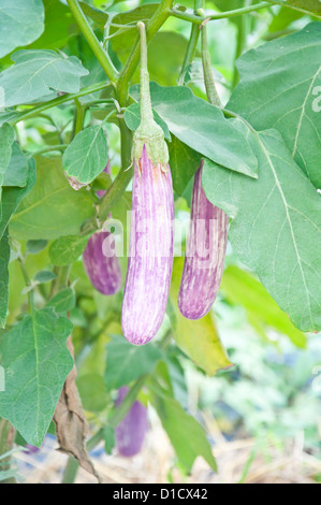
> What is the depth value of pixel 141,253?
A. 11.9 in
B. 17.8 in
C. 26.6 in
C
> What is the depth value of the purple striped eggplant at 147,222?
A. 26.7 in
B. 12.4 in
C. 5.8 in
A
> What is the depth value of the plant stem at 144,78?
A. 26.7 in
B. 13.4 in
A
